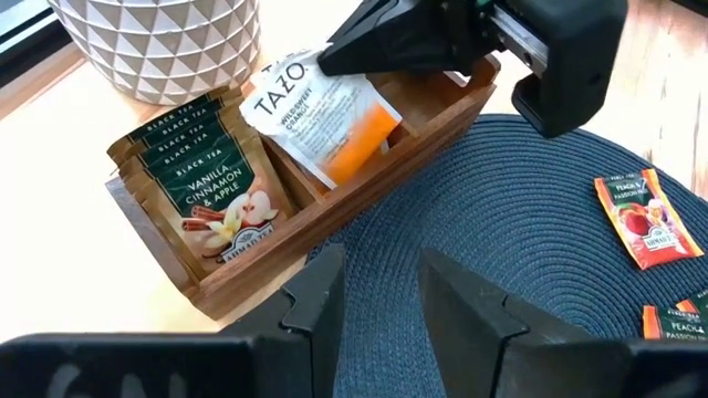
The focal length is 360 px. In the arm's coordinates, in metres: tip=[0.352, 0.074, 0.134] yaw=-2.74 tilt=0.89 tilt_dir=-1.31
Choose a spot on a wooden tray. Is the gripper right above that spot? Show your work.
Wooden tray: pixel (247, 274)
Going straight down, the gripper lands at: (338, 338)
Offset right in the image ≈ -0.055 m
Offset up in the image ≈ 0.026 m
Image right, in the arm's axes = (cos(yaw), sin(yaw)) = (cos(-2.74), sin(-2.74)) = (-0.920, -0.391)
Image up, in the arm's axes = (-sin(yaw), cos(yaw)) = (0.391, -0.920)
Move = offset right × image right + offset up × image up = -0.055 × (-0.920, -0.391) + 0.026 × (0.391, -0.920) = (0.061, -0.002) m
Goal = tip + move = (0.352, 0.074) + (0.061, -0.002) = (0.413, 0.072) m
Distance to move = √(0.061² + (-0.002)²) = 0.061 m
Lined up (within 0.02 m)? 0.061 ≥ 0.02, so no
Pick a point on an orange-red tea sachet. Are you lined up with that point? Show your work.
Orange-red tea sachet: pixel (655, 237)
Going straight down, the gripper lands at: (338, 338)
Offset right in the image ≈ 0.249 m
Offset up in the image ≈ 0.079 m
Image right, in the arm's axes = (cos(yaw), sin(yaw)) = (cos(-2.74), sin(-2.74)) = (-0.920, -0.391)
Image up, in the arm's axes = (-sin(yaw), cos(yaw)) = (0.391, -0.920)
Move = offset right × image right + offset up × image up = 0.249 × (-0.920, -0.391) + 0.079 × (0.391, -0.920) = (-0.198, -0.170) m
Goal = tip + move = (0.352, 0.074) + (-0.198, -0.170) = (0.154, -0.096) m
Distance to move = √((-0.198)² + (-0.170)²) = 0.261 m
Lined up (within 0.02 m)? 0.261 ≥ 0.02, so no
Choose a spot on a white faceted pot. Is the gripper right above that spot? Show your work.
White faceted pot: pixel (170, 48)
Going straight down, the gripper lands at: (338, 338)
Offset right in the image ≈ -0.113 m
Offset up in the image ≈ 0.146 m
Image right, in the arm's axes = (cos(yaw), sin(yaw)) = (cos(-2.74), sin(-2.74)) = (-0.920, -0.391)
Image up, in the arm's axes = (-sin(yaw), cos(yaw)) = (0.391, -0.920)
Move = offset right × image right + offset up × image up = -0.113 × (-0.920, -0.391) + 0.146 × (0.391, -0.920) = (0.161, -0.090) m
Goal = tip + move = (0.352, 0.074) + (0.161, -0.090) = (0.513, -0.016) m
Distance to move = √(0.161² + (-0.090)²) = 0.184 m
Lined up (within 0.02 m)? 0.184 ≥ 0.02, so no
